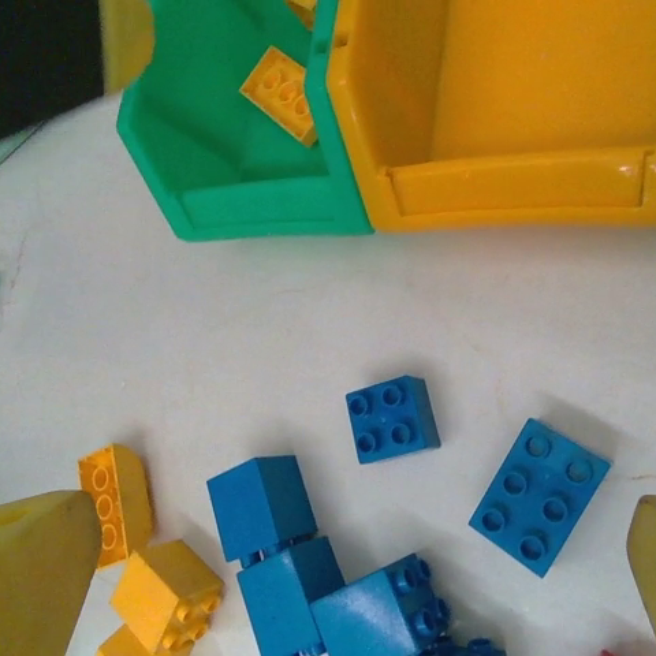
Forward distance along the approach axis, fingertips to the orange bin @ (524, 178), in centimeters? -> Approx. 12.9 centimeters.
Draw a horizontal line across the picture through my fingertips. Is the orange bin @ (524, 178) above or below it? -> The orange bin @ (524, 178) appears above the fingertips in the picture.
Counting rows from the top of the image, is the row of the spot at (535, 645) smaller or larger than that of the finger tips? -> The row number is larger for the spot at (535, 645).
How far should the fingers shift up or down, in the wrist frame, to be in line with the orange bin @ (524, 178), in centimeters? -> Estimate: 3.4 centimeters up.
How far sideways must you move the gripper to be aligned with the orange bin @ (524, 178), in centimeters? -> Roughly 5.8 centimeters right.
